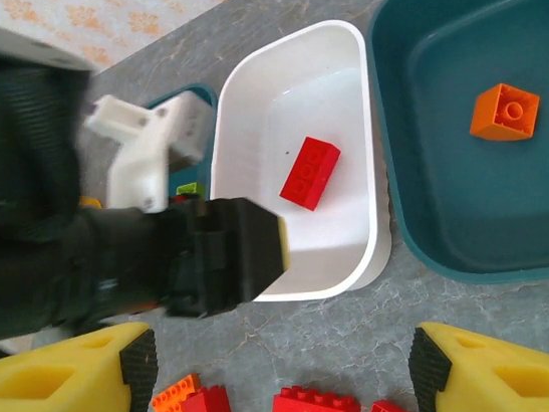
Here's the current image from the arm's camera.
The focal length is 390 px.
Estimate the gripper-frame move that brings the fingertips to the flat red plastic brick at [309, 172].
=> Right: 2.6 centimetres / down: 7.1 centimetres / forward: 26.9 centimetres.
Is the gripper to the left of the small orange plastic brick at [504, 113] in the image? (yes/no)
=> Yes.
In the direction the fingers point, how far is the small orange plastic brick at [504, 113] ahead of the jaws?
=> 21.0 centimetres.
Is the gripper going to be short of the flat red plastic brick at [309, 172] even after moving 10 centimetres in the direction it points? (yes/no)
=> Yes.
